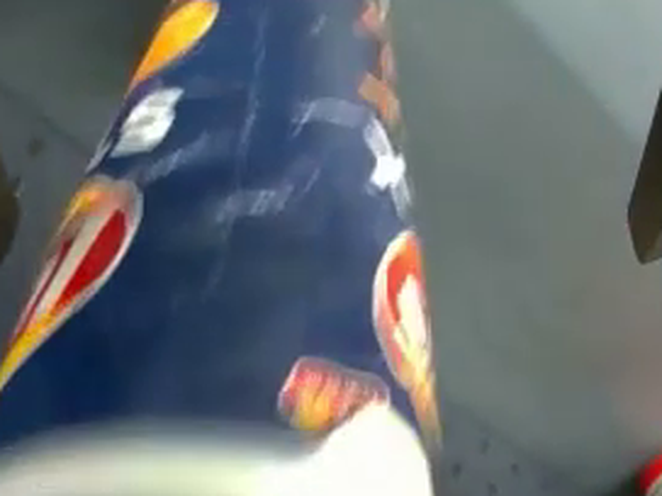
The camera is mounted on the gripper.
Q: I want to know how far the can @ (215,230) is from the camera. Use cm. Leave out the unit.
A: 11.6
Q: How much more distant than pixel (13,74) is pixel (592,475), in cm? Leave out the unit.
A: 14.8
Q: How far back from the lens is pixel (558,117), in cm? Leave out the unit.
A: 29.2
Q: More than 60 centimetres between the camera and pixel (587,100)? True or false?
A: False.
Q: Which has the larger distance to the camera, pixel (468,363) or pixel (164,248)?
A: pixel (468,363)
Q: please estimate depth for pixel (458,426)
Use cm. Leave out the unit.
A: 39.5
